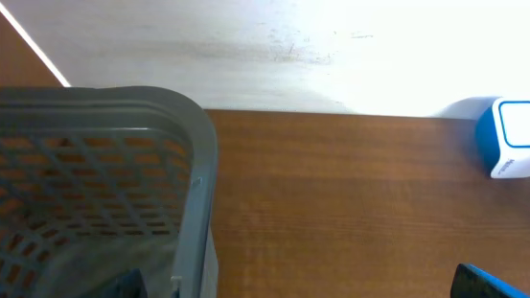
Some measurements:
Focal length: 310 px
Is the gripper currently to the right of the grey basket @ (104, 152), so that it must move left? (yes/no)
Yes.
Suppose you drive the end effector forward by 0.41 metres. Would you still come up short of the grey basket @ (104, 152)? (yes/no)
No.
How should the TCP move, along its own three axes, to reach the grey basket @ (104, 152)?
Left: 0.180 metres; down: 0.036 metres; forward: 0.193 metres.
